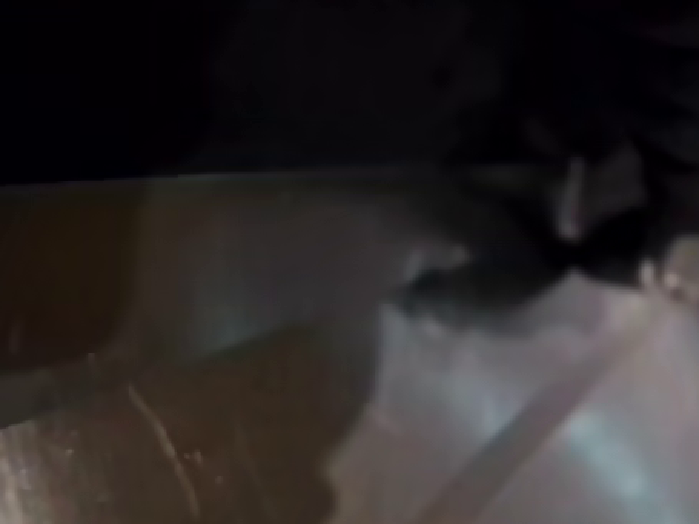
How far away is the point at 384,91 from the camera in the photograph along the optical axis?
0.072 m

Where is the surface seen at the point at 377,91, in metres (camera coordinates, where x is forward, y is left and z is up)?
(0.072, -0.004, 0.025)

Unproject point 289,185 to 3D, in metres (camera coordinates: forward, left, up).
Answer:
(0.071, 0.009, 0.011)

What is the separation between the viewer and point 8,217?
52 mm

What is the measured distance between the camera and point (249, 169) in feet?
0.226

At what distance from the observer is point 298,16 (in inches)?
2.53

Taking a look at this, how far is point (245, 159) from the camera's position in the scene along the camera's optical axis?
0.223 feet

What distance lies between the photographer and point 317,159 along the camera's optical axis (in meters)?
0.073

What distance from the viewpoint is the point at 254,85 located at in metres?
0.066

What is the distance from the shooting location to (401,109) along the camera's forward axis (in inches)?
2.93

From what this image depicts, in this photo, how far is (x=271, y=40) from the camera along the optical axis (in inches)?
2.54
